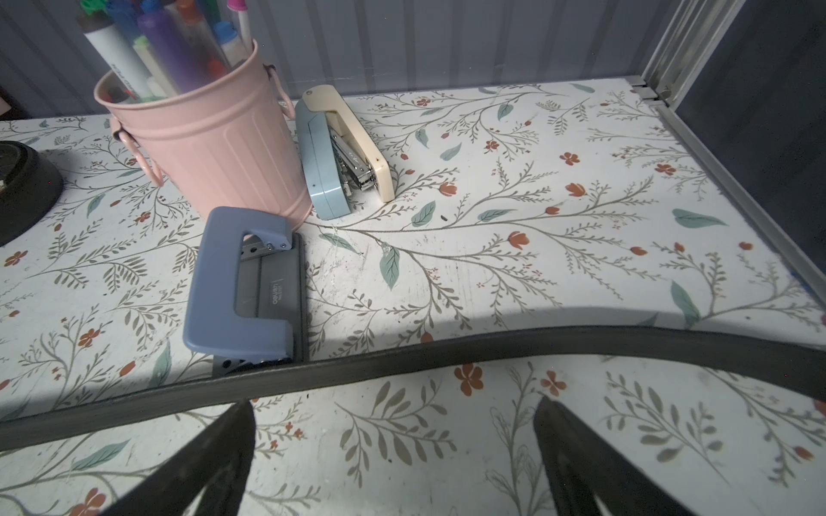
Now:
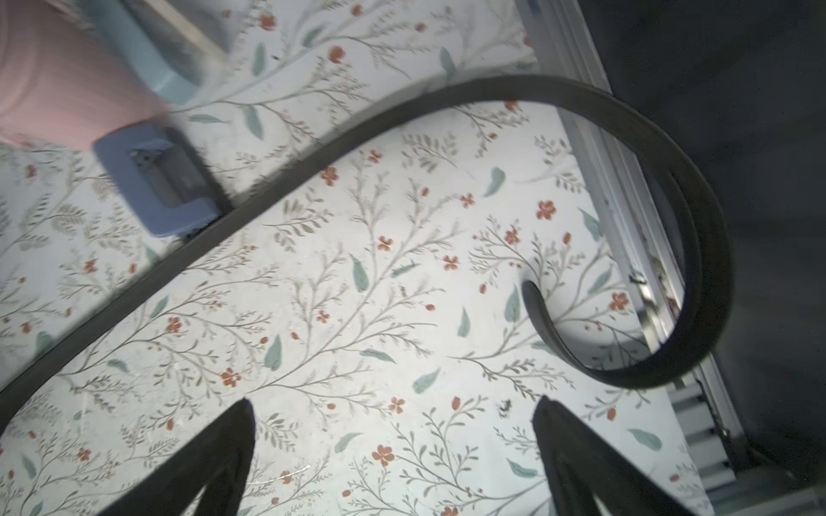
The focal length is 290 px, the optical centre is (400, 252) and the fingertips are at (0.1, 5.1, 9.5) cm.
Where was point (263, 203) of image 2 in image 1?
[357, 368]
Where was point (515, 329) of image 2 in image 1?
out of view
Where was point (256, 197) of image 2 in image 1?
[347, 357]
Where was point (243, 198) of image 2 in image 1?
[329, 349]
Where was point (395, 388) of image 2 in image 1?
out of view
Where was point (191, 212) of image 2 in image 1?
[256, 335]
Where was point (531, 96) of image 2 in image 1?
out of view
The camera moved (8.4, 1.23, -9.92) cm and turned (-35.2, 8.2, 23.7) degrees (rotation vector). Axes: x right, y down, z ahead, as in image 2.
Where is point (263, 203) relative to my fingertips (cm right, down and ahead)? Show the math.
Same point in image 1: (357, 368)
Lens distortion: small
Corrected for the turn = (357, 368) rotated by (35.2, -8.2, -23.7) degrees = (330, 204)
Shift in x = 330 - 263 = 67 px
Pixels from centre = 330 - 400 = -70 px
Depth = (focal length * move right - pixels from centre * move ahead) / shift = (290 * 8.4 - (-70) * (-9.92)) / 67 = (2436 - 694.4) / 67 = 1741.6 / 67 = 26.0 cm
Right of the camera: about -12.3 cm
Down from the camera: about -4.2 cm
Offset = (right, down, depth) - fingertips = (-12.3, -4.2, 26.0) - (0.1, 5.1, 9.5) = (-12.4, -9.3, 16.5) cm
If I closed now, would that point be between the fingertips? no
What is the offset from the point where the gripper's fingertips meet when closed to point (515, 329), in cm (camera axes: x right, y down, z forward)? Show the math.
Same point in image 1: out of view, so can't triangulate
Depth by eye: about 26.1 cm
Right of the camera: about 10.3 cm
Down from the camera: about 6.4 cm
Offset = (right, down, depth) - fingertips = (10.3, 6.4, 26.1) - (0.1, 5.1, 9.5) = (10.2, 1.3, 16.6) cm
If I closed now, would that point be between the fingertips? no
